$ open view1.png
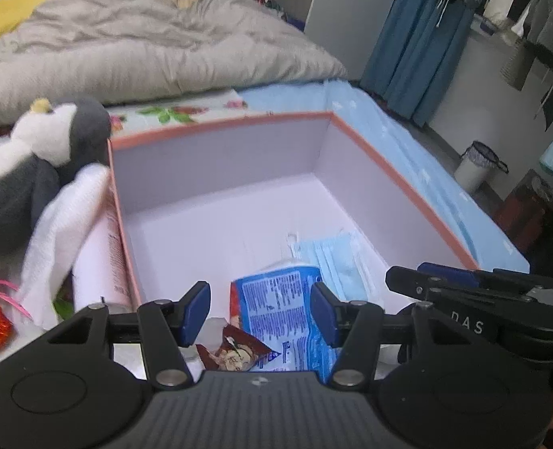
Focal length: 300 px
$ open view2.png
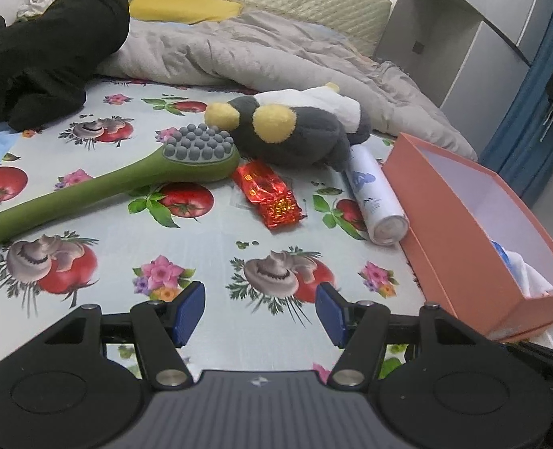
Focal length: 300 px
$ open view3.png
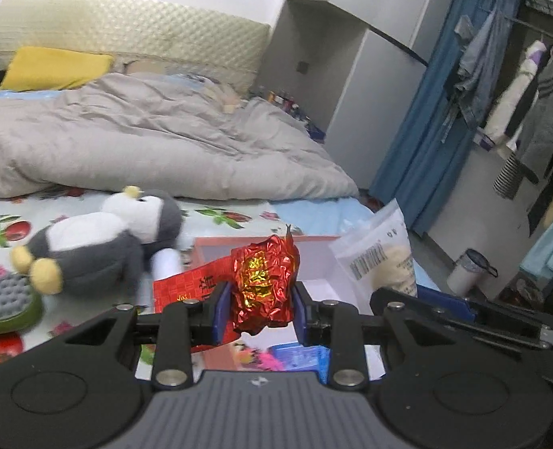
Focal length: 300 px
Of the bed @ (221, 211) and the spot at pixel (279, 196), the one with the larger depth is the spot at pixel (279, 196).
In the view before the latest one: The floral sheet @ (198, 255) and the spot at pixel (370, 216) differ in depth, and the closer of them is the floral sheet @ (198, 255).
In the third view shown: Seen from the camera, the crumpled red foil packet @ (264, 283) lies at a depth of 5.9 inches.
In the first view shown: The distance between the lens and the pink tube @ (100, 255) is 10.2 inches.
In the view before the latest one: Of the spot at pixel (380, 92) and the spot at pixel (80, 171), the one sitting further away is the spot at pixel (380, 92).
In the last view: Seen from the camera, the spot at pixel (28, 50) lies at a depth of 40.2 inches.
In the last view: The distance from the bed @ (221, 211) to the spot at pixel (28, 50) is 62.4 inches.
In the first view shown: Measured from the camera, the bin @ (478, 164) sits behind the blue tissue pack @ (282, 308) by 50.9 inches.
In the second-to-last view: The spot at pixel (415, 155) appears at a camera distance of 16.4 inches.
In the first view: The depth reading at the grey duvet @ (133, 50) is 18.2 inches.
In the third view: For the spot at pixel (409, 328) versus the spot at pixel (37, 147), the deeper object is the spot at pixel (37, 147).
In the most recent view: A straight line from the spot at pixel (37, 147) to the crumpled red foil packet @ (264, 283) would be 26.4 inches long.
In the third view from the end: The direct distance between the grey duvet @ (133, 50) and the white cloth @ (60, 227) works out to 16.2 inches.
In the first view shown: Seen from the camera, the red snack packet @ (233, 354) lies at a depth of 9.7 inches.
